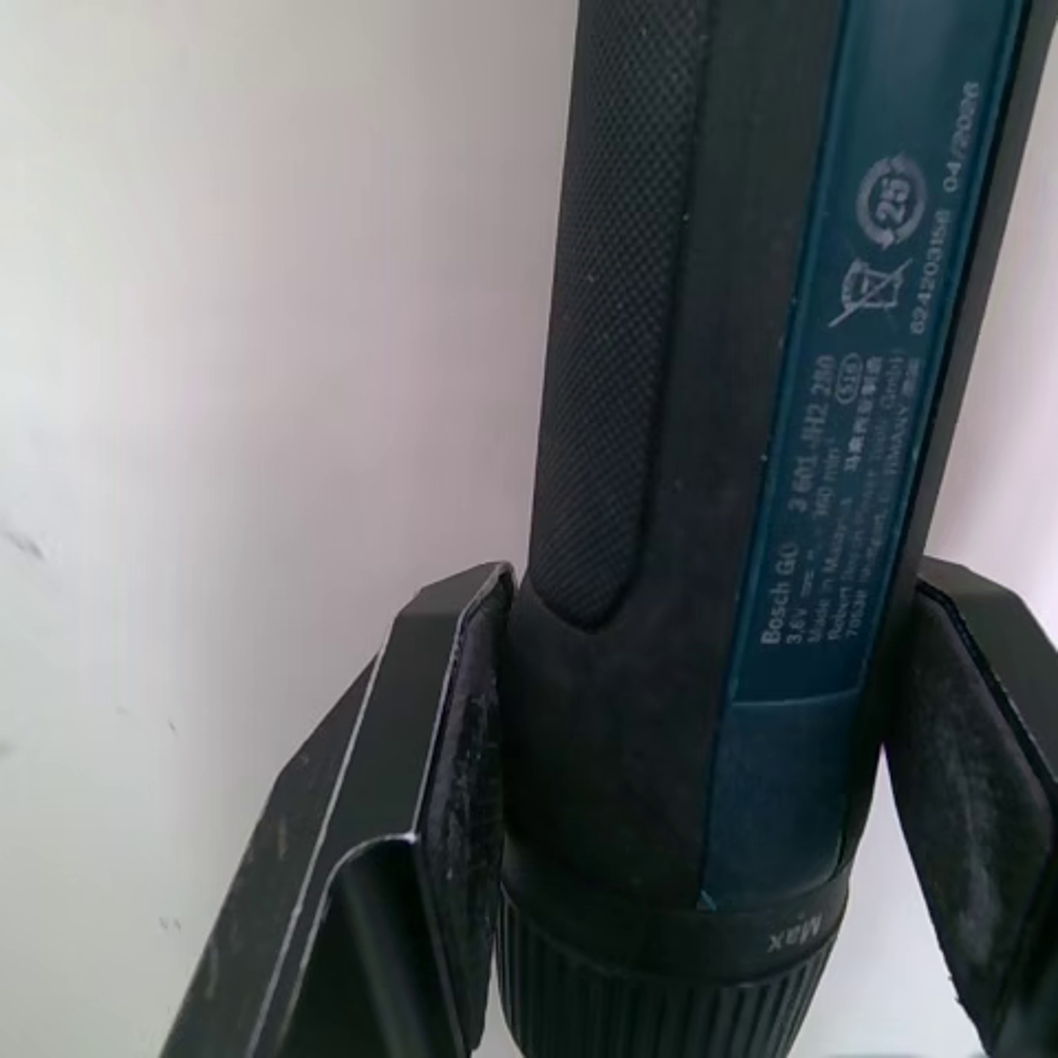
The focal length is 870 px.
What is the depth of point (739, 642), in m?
0.068
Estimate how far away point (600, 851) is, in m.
0.077
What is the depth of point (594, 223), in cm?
6.6
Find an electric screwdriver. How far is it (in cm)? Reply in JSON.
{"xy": [790, 175], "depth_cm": 5.8}
